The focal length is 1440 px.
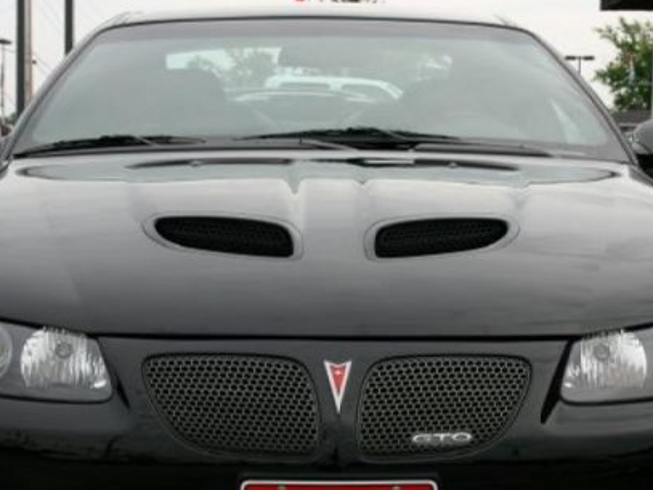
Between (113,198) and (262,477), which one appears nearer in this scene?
(262,477)

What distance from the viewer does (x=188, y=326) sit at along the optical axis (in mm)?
2660

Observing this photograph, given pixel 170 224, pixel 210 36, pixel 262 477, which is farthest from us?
pixel 210 36

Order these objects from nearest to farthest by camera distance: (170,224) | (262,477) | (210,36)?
(262,477) < (170,224) < (210,36)

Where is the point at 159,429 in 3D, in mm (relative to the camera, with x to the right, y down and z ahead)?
(-299, 331, 2572)

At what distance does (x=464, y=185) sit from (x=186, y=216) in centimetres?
69

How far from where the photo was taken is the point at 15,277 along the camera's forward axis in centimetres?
282

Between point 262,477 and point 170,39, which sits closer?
point 262,477

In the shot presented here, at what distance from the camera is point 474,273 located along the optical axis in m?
2.79

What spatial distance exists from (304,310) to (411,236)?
375 millimetres

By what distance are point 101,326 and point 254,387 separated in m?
0.31

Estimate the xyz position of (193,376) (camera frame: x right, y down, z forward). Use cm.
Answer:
(-24, 24, 262)

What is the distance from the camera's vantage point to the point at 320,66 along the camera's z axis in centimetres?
422

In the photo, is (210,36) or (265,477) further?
(210,36)

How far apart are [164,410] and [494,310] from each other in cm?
64

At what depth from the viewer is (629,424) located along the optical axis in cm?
263

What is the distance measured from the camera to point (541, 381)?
2.65 metres

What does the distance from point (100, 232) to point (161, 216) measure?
138 mm

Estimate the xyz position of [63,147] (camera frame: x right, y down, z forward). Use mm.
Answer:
(-698, -260, 3816)

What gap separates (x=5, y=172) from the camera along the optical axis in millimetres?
3606

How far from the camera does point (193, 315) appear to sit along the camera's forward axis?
2674 millimetres

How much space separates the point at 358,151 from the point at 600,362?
47.1 inches

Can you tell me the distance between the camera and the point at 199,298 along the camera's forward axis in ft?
8.90
